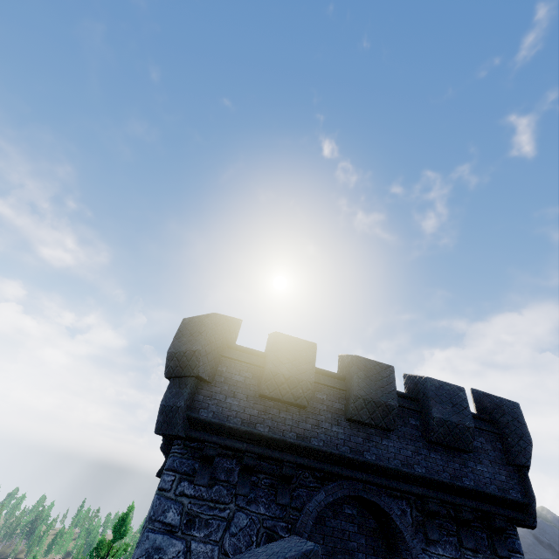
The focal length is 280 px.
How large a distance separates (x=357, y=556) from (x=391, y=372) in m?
4.81

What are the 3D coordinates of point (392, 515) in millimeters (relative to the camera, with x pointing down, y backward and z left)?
(6036, -7141, -2890)

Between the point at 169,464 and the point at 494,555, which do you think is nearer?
the point at 169,464

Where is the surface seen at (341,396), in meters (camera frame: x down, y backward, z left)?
(3.45, -8.20, -1.81)

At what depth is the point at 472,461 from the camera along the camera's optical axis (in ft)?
26.6

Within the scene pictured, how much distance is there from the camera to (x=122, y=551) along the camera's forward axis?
23.8 m

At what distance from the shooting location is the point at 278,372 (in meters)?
7.61

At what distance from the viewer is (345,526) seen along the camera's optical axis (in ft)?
25.1

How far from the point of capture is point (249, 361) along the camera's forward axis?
802 centimetres

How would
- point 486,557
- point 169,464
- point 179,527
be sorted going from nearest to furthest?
point 179,527, point 169,464, point 486,557

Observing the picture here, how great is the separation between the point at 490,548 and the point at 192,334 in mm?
9758

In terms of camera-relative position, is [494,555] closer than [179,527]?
No

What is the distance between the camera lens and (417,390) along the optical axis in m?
9.06

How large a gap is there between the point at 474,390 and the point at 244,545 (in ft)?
28.6

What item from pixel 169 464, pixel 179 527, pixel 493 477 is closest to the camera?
pixel 179 527

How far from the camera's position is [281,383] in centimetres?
755

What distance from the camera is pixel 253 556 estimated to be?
4707 mm

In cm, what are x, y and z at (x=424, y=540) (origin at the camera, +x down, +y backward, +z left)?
(661, -708, -368)

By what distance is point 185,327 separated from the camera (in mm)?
8312

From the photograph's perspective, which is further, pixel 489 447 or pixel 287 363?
pixel 489 447

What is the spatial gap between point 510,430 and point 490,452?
3.47 ft

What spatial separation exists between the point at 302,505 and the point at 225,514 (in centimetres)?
186

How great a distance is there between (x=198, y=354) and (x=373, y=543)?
7008 millimetres
